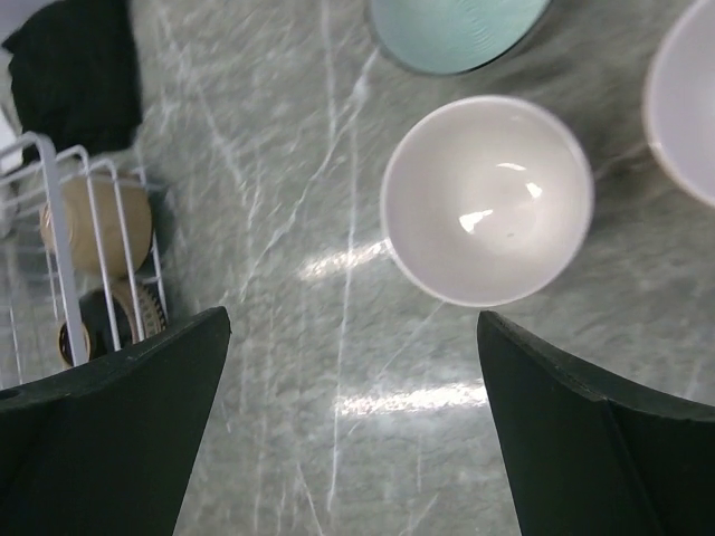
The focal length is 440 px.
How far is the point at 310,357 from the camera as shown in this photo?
378 millimetres

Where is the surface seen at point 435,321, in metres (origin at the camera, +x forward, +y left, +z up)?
(0.321, -0.051, -0.040)

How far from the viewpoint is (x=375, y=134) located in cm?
33.3

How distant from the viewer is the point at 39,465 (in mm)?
66

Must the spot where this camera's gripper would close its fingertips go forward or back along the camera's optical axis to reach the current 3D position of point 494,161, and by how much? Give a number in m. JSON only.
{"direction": "forward", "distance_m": 0.118}

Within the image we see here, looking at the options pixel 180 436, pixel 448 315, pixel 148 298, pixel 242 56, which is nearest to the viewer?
pixel 180 436

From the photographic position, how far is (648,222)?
0.836 feet

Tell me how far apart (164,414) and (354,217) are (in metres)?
0.256

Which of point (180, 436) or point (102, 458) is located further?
point (180, 436)

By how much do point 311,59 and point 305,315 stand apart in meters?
0.211

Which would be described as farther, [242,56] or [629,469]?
[242,56]

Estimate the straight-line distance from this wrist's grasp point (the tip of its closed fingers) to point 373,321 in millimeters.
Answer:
198

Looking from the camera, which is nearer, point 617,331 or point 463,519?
point 617,331

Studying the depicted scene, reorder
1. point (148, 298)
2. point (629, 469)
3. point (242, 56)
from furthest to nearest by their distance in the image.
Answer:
point (148, 298) > point (242, 56) > point (629, 469)

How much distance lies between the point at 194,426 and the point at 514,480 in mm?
88

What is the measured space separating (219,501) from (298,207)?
1.034 ft

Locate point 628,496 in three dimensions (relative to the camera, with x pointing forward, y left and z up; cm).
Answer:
(6.4, -3.9, -3.4)

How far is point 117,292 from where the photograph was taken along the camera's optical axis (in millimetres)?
413

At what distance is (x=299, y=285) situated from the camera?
0.376m

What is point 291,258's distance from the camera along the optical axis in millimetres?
379

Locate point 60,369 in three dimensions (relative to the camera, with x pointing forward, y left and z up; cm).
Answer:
(56.9, 40.0, -13.5)

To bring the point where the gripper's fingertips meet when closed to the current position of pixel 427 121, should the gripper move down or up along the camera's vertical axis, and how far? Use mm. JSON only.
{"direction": "up", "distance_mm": 100}

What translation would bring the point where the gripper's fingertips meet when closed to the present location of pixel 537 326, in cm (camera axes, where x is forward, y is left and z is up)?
(13.9, -11.9, -2.1)

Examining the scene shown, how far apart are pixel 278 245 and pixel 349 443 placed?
17.9 cm

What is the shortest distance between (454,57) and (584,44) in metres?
0.080

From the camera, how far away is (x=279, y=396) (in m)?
0.397

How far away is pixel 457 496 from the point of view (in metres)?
0.324
